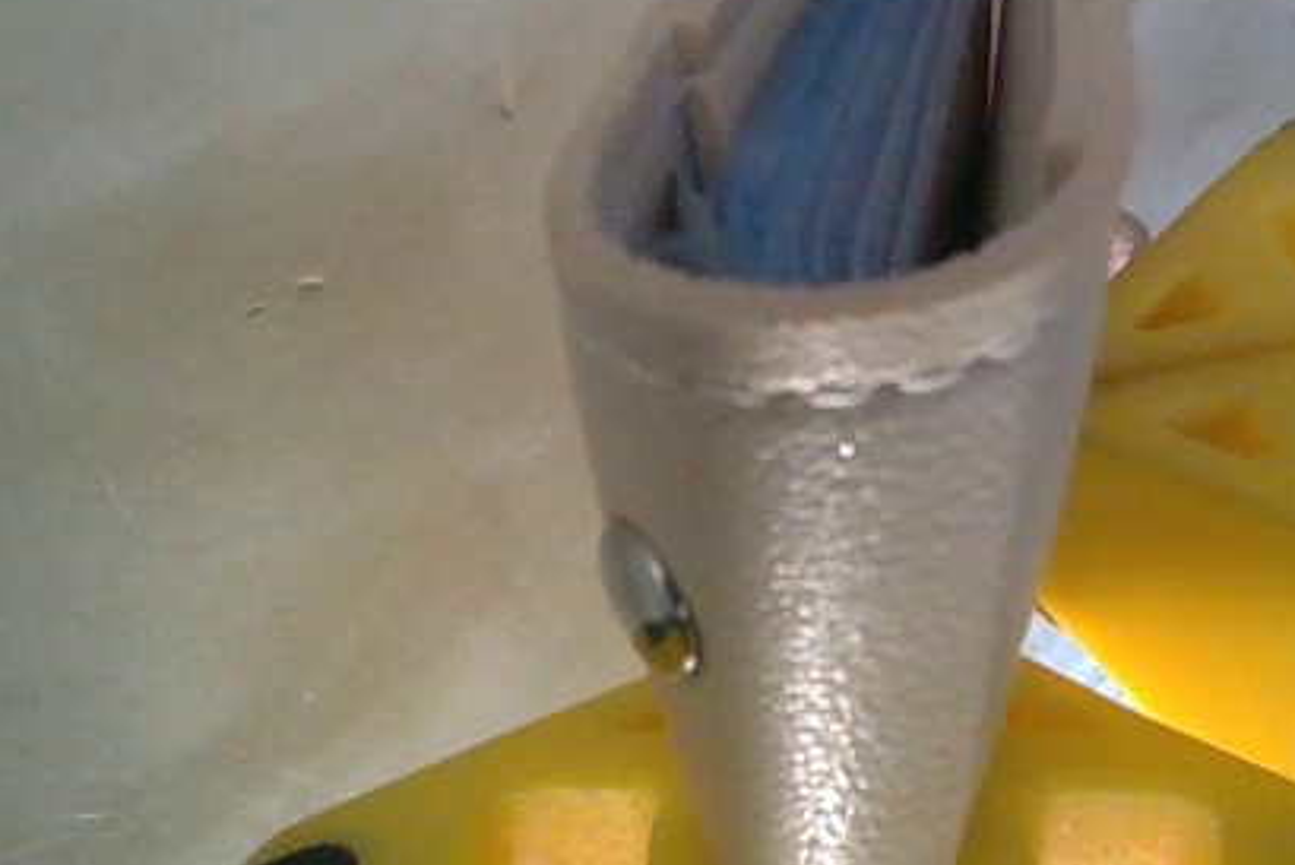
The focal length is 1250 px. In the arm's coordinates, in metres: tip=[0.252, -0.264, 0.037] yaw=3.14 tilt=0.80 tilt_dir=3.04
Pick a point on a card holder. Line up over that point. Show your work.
Card holder: at (856, 223)
Going straight down, the gripper lands at: (621, 543)
Error right in the picture ≈ 0.000 m
Error up in the picture ≈ 0.042 m
Picture right, in the arm's axes = (cos(yaw), sin(yaw)) = (cos(3.14), sin(3.14)) = (-1.000, 0.002)
Picture up, in the arm's axes = (-sin(yaw), cos(yaw)) = (-0.002, -1.000)
Move = error right × picture right + error up × picture up = 0.000 × (-1.000, 0.002) + 0.042 × (-0.002, -1.000) = (0.000, -0.042) m
Target = tip + move = (0.252, -0.264) + (0.000, -0.042) = (0.252, -0.306) m
Length of the move = √(0.000² + (-0.042)²) = 0.042 m
Lined up before the move (within 0.02 m)? 0.042 ≥ 0.02, so no
